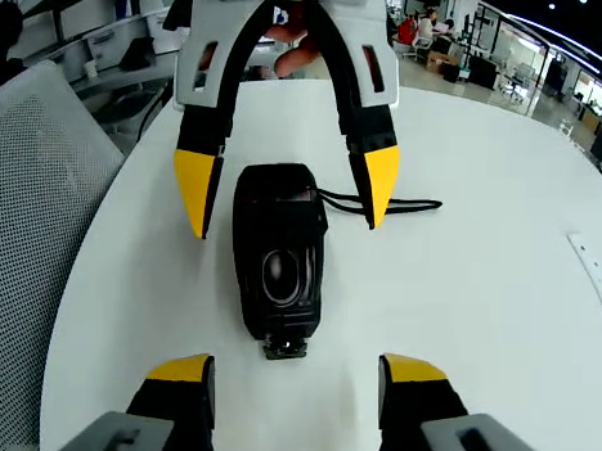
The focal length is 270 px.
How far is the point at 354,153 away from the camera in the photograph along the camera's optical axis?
13.0 cm

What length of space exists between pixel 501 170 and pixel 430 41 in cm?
449.0

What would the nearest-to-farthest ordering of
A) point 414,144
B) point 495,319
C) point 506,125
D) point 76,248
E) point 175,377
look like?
point 175,377 → point 495,319 → point 76,248 → point 414,144 → point 506,125

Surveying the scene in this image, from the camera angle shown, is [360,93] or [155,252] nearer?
[360,93]

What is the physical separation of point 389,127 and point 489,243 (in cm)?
17.9

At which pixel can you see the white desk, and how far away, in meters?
[501, 298], 0.177 meters

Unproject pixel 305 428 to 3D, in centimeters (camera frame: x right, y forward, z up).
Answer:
(0.3, 12.1, -11.3)

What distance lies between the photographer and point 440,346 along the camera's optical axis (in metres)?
0.15

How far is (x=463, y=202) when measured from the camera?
0.26 metres

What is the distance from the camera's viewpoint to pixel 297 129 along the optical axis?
33.8 centimetres

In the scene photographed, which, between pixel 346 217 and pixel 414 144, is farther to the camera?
pixel 414 144

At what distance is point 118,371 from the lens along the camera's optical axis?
0.427 ft

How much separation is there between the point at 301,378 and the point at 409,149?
294 mm

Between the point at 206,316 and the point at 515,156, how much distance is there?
51.2 centimetres

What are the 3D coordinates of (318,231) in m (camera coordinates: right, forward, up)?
(0.008, 0.122, -0.003)

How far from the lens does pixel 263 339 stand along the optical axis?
0.491ft

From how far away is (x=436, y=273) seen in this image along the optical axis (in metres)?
0.19

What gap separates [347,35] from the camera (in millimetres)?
103
